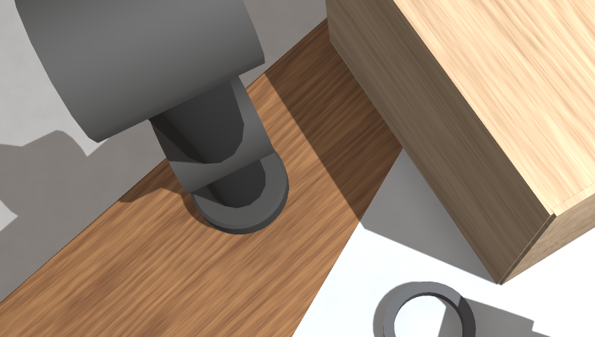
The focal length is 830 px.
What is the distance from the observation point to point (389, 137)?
100.4 centimetres

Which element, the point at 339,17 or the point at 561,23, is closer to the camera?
the point at 561,23

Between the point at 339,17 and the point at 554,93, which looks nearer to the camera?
the point at 554,93

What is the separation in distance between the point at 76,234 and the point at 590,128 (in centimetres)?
120.6

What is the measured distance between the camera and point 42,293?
0.983 metres

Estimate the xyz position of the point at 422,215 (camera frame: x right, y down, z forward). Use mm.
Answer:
(146, 55, 970)

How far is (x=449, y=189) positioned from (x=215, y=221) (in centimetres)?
26.7

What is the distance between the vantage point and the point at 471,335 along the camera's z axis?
2.950 feet

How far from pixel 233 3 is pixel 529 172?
1.177ft

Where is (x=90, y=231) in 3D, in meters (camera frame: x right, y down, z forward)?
(-0.250, 0.076, 1.002)

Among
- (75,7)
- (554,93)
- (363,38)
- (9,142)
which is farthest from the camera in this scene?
(9,142)

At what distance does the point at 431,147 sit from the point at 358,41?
14.3 cm

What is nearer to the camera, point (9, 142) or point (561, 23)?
point (561, 23)

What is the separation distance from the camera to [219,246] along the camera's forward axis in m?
0.981

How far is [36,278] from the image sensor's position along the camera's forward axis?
0.990m

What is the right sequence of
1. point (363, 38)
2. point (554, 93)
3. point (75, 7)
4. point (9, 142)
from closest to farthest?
point (75, 7), point (554, 93), point (363, 38), point (9, 142)

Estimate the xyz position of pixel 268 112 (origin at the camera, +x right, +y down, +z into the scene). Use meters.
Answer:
(-0.036, -0.069, 1.028)

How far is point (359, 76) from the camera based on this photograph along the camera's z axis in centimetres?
100.5

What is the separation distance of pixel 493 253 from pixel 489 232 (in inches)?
1.61

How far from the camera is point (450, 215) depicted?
96.2 centimetres

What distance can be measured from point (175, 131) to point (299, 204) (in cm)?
43.5

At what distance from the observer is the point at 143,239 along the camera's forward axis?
0.992 metres

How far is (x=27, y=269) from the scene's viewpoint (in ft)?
5.376
